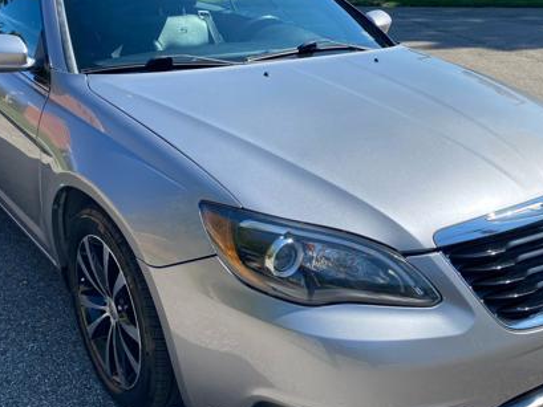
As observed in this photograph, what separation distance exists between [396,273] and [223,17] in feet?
6.39

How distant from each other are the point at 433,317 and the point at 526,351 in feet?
1.06

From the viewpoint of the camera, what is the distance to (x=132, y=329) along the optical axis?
2382 mm

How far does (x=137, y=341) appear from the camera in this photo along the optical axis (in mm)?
2341

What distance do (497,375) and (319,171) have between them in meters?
0.77

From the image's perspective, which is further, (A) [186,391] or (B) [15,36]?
(B) [15,36]

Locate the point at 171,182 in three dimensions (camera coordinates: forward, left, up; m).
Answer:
(2.11, 0.30, 0.06)

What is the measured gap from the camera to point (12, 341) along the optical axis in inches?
121

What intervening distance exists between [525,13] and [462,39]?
472 centimetres

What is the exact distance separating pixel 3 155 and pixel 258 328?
6.45 feet

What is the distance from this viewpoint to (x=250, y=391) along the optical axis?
6.46 ft

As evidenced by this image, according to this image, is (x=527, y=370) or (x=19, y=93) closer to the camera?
(x=527, y=370)

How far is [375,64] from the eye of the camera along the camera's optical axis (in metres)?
3.16

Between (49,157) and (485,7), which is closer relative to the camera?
(49,157)

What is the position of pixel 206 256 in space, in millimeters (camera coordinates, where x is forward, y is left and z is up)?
(1992, 184, -151)

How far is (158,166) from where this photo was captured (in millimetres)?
2168

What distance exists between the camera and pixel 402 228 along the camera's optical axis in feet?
6.38

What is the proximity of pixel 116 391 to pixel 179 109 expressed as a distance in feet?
3.45

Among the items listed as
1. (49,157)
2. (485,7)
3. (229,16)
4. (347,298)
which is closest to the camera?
(347,298)

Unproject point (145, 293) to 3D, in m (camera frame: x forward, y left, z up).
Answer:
(2.20, 0.40, -0.28)

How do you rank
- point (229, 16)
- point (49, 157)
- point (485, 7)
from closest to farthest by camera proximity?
point (49, 157)
point (229, 16)
point (485, 7)

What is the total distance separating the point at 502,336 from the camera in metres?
1.94

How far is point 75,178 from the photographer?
2474 mm
